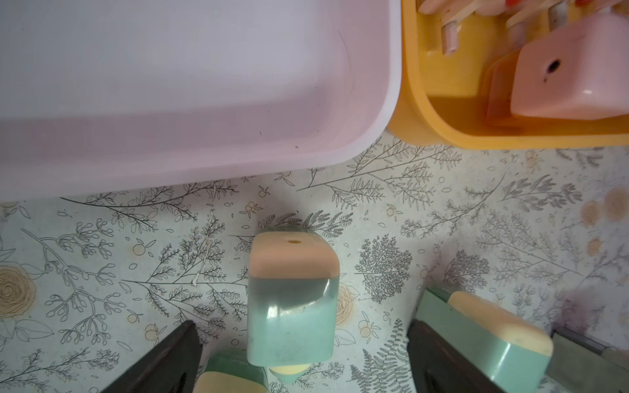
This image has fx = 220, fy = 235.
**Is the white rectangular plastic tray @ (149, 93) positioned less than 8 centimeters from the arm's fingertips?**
no

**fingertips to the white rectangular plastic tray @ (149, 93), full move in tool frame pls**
left: 12.2 centimeters, up: 8.3 centimeters, forward: 12.6 centimeters

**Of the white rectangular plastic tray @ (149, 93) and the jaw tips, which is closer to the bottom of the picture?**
the jaw tips

